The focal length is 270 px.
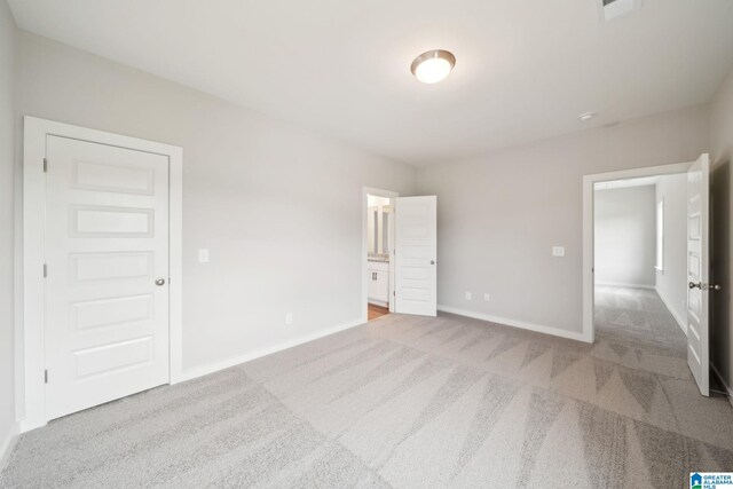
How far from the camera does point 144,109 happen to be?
7.43ft

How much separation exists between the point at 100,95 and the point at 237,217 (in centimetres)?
132

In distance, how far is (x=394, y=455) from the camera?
162cm

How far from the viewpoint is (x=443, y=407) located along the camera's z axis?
6.82 feet

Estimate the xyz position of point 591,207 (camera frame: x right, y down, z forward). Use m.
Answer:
(2.80, -0.46, 3.39)

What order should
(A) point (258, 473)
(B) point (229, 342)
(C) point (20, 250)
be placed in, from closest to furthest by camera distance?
(A) point (258, 473), (C) point (20, 250), (B) point (229, 342)

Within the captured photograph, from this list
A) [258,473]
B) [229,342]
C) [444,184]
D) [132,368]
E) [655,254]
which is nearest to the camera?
[258,473]

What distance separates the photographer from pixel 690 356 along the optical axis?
264 cm

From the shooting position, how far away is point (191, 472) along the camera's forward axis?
1.51m

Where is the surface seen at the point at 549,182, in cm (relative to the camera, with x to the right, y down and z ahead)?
(247, -84, 370)

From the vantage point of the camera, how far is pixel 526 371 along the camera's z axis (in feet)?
8.63

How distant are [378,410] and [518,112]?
126 inches

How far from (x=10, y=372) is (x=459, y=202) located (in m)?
4.99

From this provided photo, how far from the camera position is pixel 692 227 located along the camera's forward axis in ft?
8.26

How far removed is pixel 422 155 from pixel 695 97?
290cm

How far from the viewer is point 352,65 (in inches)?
85.6

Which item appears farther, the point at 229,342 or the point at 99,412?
the point at 229,342

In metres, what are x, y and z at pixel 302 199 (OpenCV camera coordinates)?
(-0.79, -0.55, 3.37)

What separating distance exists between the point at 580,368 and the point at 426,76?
309 centimetres

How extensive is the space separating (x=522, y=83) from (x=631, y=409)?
108 inches

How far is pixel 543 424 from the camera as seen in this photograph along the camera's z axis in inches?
74.1

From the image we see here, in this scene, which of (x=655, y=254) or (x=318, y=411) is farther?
(x=655, y=254)

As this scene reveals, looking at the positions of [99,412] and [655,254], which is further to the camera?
[655,254]
